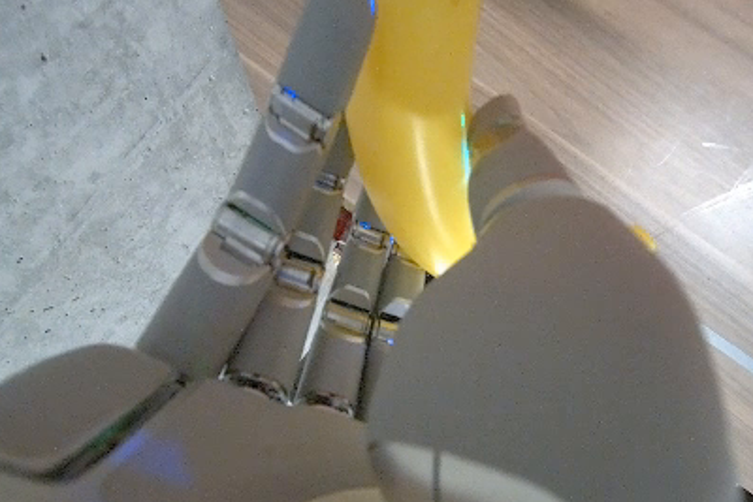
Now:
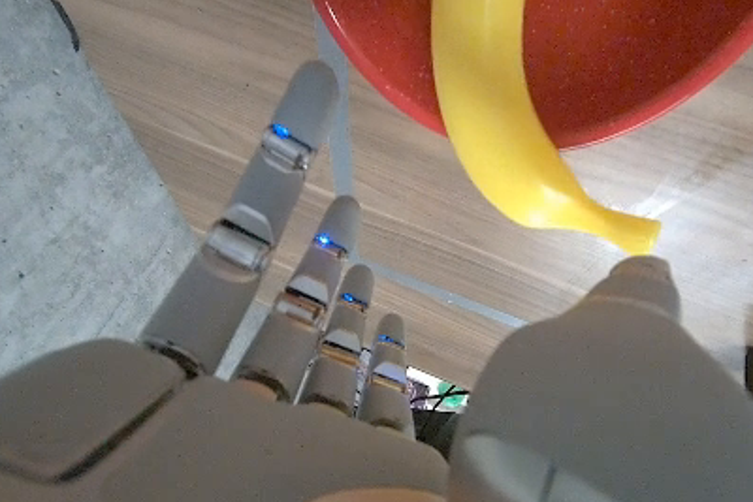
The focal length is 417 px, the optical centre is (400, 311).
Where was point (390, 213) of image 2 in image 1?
[482, 80]
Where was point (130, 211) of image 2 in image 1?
[172, 14]
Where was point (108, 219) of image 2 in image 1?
[146, 16]
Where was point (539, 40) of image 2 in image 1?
out of view
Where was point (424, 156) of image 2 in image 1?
[557, 3]
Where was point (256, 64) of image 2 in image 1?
out of view
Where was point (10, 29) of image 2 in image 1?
out of view
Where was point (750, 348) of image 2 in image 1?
out of view
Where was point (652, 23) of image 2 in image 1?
out of view
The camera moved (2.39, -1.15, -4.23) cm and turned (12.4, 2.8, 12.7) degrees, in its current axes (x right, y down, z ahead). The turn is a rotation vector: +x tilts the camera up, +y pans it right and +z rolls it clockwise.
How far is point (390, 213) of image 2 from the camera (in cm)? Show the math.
In image 1: (482, 80)
Lens distortion: small, but non-square pixels can throw off triangulation
Estimated depth ≈ 35.5 cm
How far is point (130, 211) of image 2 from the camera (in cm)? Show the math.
In image 1: (172, 14)
Lens distortion: small, but non-square pixels can throw off triangulation
Estimated depth ≈ 44.5 cm
